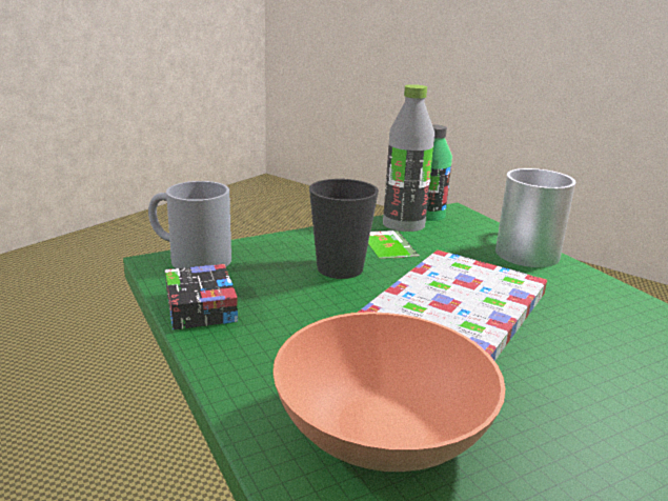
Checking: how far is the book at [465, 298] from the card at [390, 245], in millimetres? 183
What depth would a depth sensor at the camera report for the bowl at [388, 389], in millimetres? 517
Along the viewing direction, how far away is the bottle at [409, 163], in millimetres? 818
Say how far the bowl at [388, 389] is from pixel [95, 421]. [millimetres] 1551
